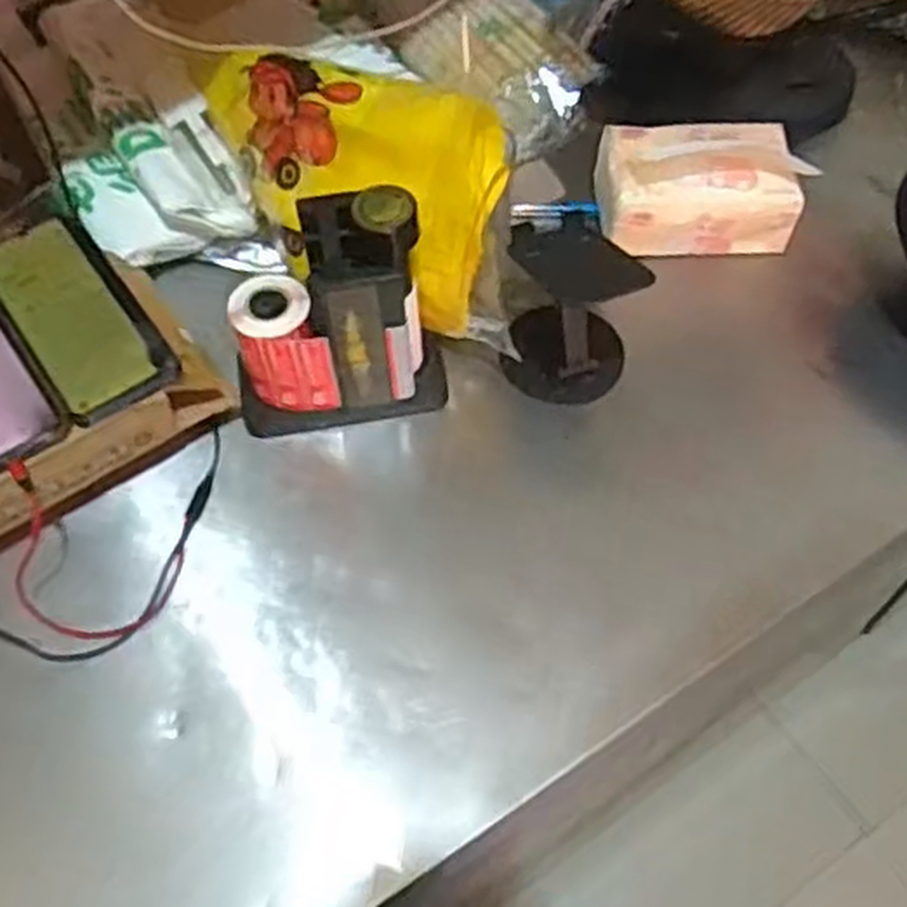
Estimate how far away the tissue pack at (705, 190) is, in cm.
79.5
